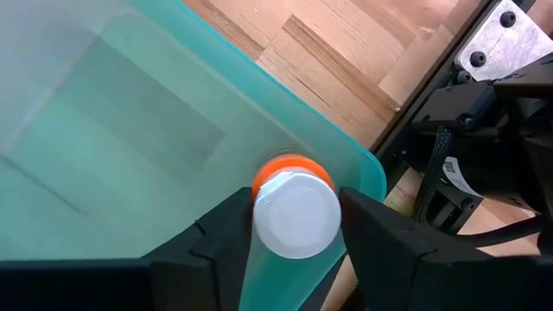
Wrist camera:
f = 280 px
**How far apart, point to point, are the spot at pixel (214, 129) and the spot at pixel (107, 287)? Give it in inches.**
~6.0 in

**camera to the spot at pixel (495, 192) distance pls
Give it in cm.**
~12.8 cm

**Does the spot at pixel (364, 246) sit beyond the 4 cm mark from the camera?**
yes

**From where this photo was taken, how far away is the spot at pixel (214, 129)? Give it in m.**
~0.181 m

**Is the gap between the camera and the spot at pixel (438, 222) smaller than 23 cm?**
yes

